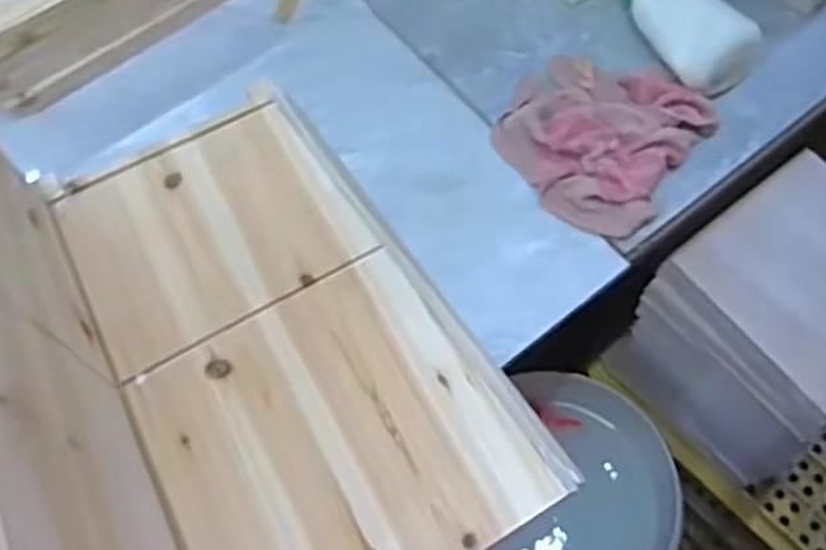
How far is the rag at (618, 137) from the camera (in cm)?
63.3
